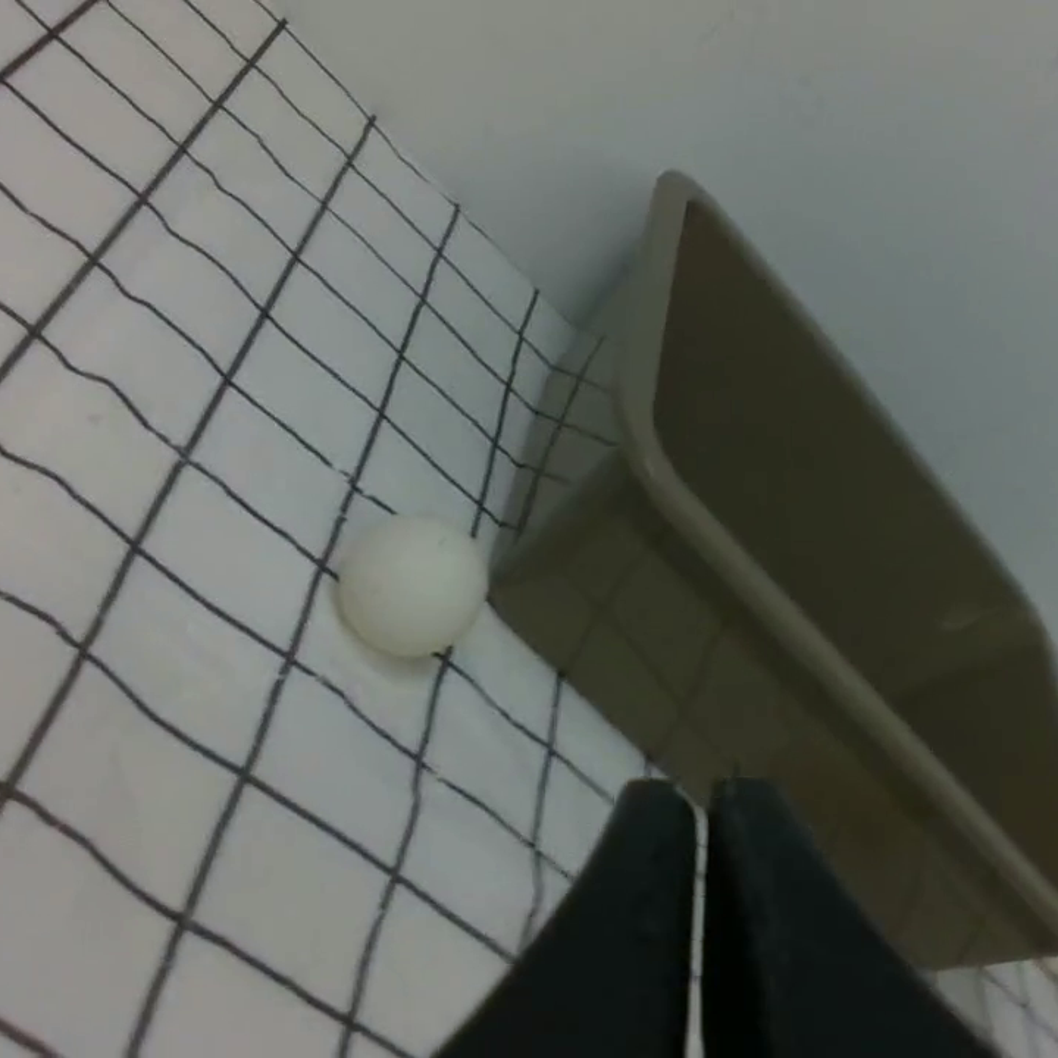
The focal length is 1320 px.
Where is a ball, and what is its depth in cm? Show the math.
Pixel: (415, 578)
Edges: (347, 553), (473, 616)
Size in pixels = sqrt((473 - 347)^2 + (616 - 553)^2) = 141 px
Actual size: about 3.8 cm
Distance from the camera = focal length * actual size / size in pixels = 1320 * 3.8 / 141 = 35.6 cm
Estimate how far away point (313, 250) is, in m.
0.452
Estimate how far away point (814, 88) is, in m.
0.533
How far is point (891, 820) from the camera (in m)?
0.452
